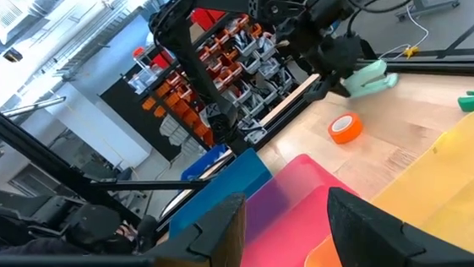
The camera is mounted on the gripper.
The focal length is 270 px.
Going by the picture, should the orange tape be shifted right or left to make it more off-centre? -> right
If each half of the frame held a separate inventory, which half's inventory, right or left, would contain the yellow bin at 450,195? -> right
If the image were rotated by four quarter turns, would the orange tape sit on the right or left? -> right
